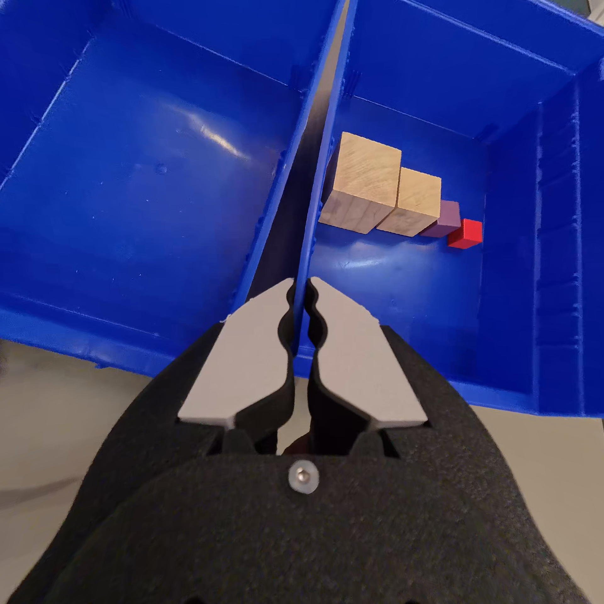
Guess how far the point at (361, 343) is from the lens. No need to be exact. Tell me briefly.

Close to 3 inches.

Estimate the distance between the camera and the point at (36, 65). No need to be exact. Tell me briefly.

Its depth is about 7 inches.

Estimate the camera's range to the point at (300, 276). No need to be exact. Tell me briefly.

Somewhere near 5 inches.

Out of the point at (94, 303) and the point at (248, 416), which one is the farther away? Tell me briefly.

Farther: the point at (94, 303)

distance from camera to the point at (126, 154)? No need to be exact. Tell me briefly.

The depth is 8 inches.

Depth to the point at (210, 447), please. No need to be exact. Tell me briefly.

About 2 inches from the camera.

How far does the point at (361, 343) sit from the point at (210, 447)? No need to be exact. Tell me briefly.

Around 2 inches.

